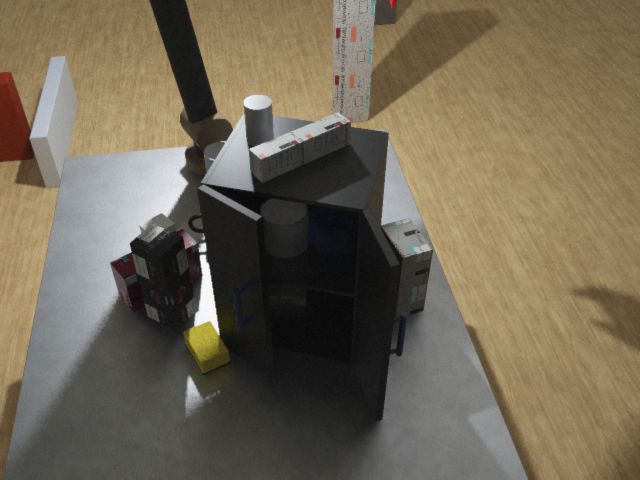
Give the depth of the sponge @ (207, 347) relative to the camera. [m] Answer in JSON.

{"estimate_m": 1.27}

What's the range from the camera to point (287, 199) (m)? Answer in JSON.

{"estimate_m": 1.06}

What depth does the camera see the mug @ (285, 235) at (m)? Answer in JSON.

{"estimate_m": 1.19}

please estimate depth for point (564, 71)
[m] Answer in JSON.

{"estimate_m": 3.32}

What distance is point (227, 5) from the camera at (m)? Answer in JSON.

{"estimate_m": 3.86}

